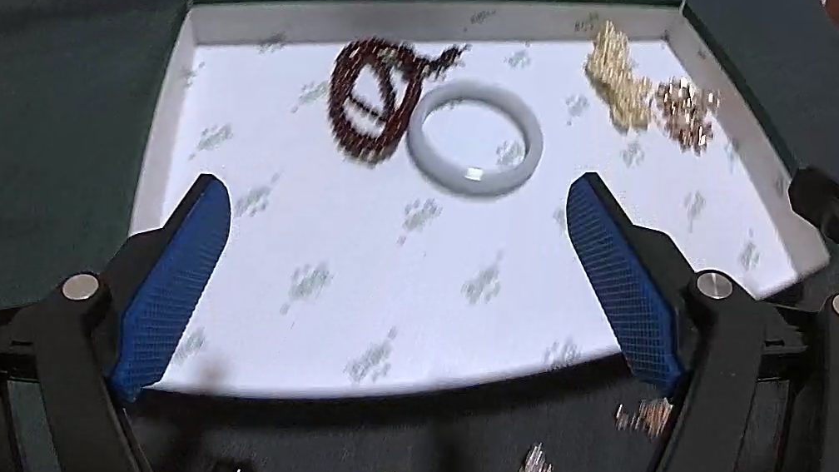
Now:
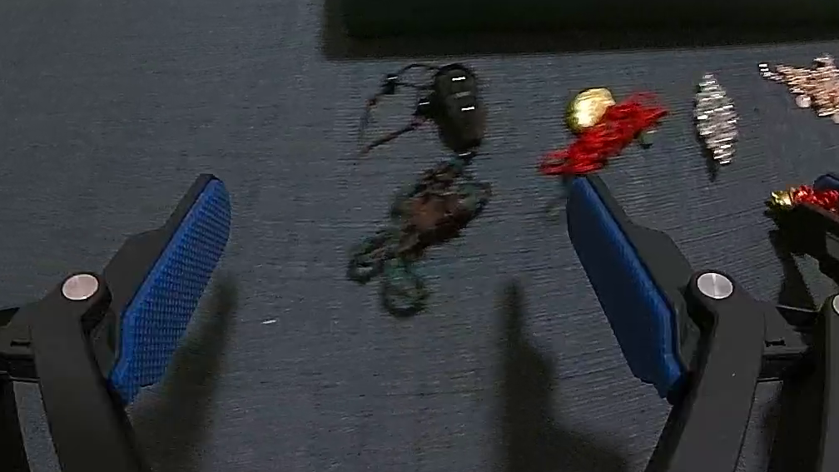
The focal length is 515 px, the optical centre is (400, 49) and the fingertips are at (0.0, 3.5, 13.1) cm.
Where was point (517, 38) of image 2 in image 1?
[313, 413]
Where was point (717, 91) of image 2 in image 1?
[542, 470]
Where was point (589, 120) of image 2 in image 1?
out of view
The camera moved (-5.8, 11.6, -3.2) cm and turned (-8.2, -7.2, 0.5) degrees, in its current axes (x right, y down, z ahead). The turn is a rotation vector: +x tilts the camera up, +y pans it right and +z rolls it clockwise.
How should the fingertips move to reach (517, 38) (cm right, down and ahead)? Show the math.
Match in image 1: (313, 413)
Lens distortion: too large to triangulate
Depth ≈ 20.6 cm
Right of the camera = (x - centre x) · depth / focal length = (517 - 400) · 20.6 / 515 = 4.7 cm
Down from the camera = (y - centre y) · depth / focal length = (38 - 49) · 20.6 / 515 = -0.4 cm
From the fingertips = (right, down, depth) - fingertips = (4.7, -0.4, 20.6) - (0.0, 3.5, 13.1) = (4.7, -3.9, 7.5) cm
Between the fingers? no
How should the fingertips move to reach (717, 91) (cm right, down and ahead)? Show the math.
Match in image 1: (542, 470)
Lens distortion: too large to triangulate
Depth ≈ 17.9 cm
Right of the camera ≈ 12.8 cm
Down from the camera ≈ 1.7 cm
From the fingertips = (right, down, depth) - fingertips = (12.8, 1.7, 17.9) - (0.0, 3.5, 13.1) = (12.8, -1.8, 4.8) cm
Between the fingers? no
